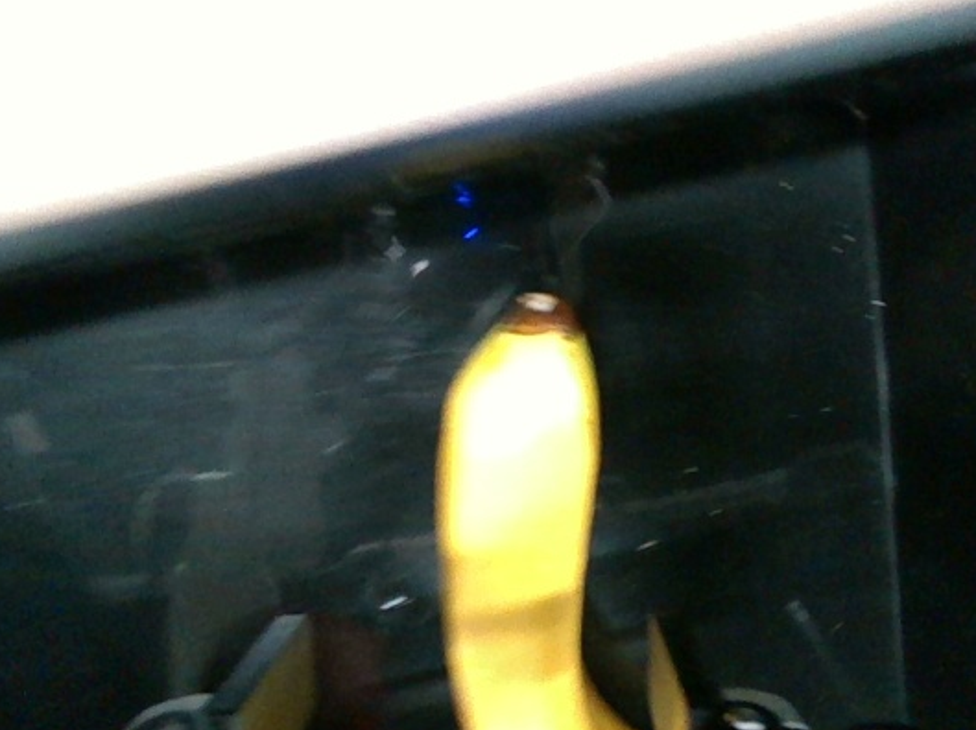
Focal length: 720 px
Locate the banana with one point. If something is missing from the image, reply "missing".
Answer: (519, 529)
